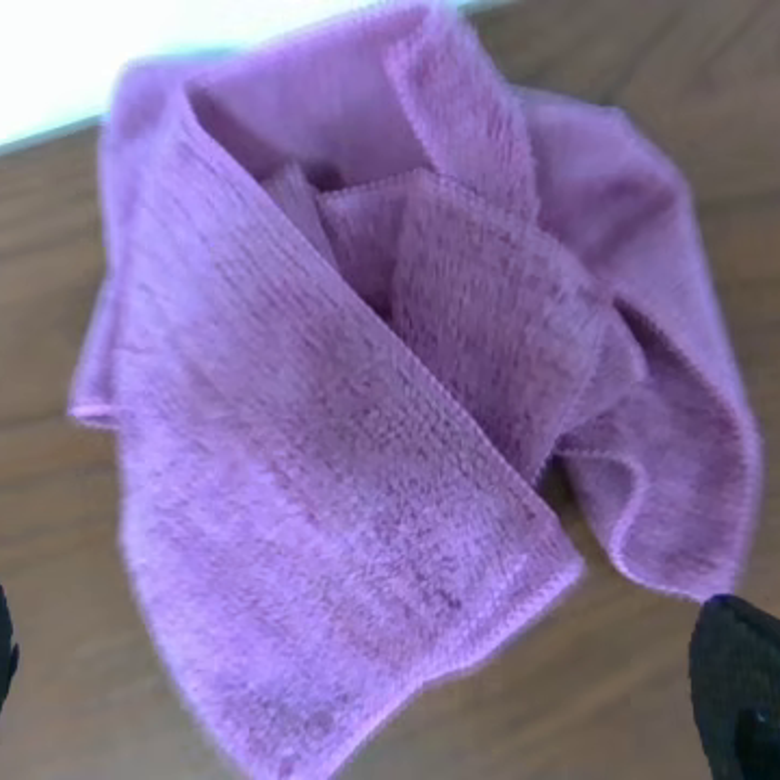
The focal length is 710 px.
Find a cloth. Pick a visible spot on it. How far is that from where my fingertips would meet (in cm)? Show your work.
Where the fingertips would meet: at (345, 645), depth ≈ 9.5 cm
Cloth: at (408, 313), depth ≈ 20.3 cm
Ahead = object depth - fingertip depth = 20.3 - 9.5 = 10.8 cm
Right of the fingertips ≈ 1.8 cm
Down from the fingertips ≈ -5.6 cm
Total distance = sqrt(ahead^2 + right^2 + down^2) = sqrt(10.8^2 + 1.8^2 + (-5.6)^2) = 12.3 cm
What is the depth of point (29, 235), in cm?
26.5
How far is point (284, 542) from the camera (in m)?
0.181
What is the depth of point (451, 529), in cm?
17.4
